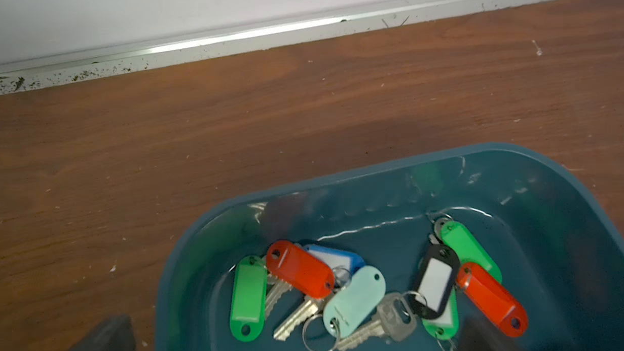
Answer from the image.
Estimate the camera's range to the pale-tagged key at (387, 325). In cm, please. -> It's roughly 21.6 cm from the lens.
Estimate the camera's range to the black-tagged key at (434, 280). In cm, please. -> It's roughly 22.5 cm from the lens.
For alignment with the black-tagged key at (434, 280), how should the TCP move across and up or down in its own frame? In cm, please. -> In the gripper frame, pointing the fingers straight at the black-tagged key at (434, 280) calls for a shift of 9.7 cm to the right and 9.7 cm down.
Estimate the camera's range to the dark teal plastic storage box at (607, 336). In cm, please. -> It's roughly 19.4 cm from the lens.
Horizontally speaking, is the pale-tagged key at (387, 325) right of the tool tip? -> Yes
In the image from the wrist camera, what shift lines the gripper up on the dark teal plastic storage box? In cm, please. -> Translate 18.2 cm to the right and 9.7 cm down.
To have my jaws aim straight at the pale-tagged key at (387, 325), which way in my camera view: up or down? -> Down, toward the pale-tagged key at (387, 325).
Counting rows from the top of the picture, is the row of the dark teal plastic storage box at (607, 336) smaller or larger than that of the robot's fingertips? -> The row number is larger for the dark teal plastic storage box at (607, 336).
